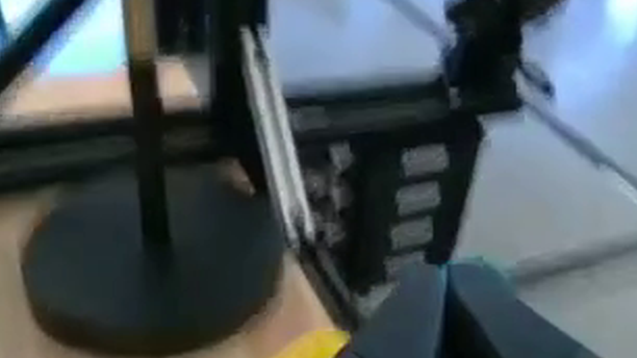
Roughly how far is the black stand located at (150, 267) from the spot at pixel (78, 267) in the actual scene?
Around 0.040 metres.
Roughly how far is the spot at pixel (577, 275) from the spot at pixel (529, 150) in the actual scene?
Around 0.639 metres.
Roughly how far is the spot at pixel (7, 336) from the spot at pixel (371, 284) in the actual scene?
Around 0.349 metres.
Roughly how far is the spot at pixel (188, 171) from the spot at pixel (98, 82) in the actual scene?
Around 0.198 metres.
Tell me the distance between the camera and the spot at pixel (529, 150).
Around 2.207 metres.
is the spot at pixel (371, 284) nearer to camera compared to the black stand located at (150, 267)
Yes or no?
No.
